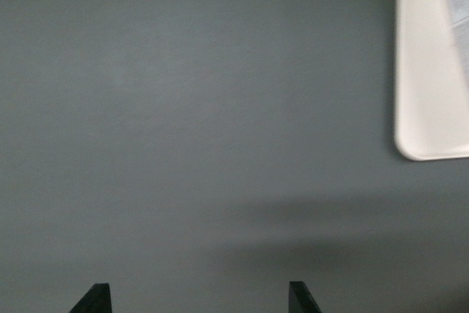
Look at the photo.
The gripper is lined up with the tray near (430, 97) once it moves 276 millimeters to the right and 126 millimeters up.
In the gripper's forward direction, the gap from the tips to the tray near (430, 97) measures 237 millimeters.
